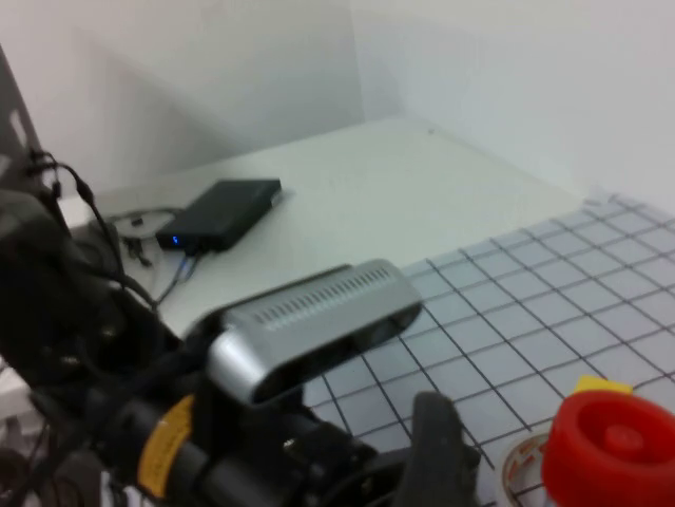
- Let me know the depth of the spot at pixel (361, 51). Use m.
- Close to 1.208m.
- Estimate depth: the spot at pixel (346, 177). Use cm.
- Maybe 93.3cm.
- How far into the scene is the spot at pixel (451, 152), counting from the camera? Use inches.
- Roughly 37.1in from the viewpoint.
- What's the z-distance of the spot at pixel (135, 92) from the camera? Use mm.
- 1059mm, roughly.
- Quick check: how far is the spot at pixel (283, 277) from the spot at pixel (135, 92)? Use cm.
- That's roughly 52.6cm.
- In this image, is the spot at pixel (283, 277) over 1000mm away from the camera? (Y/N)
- N
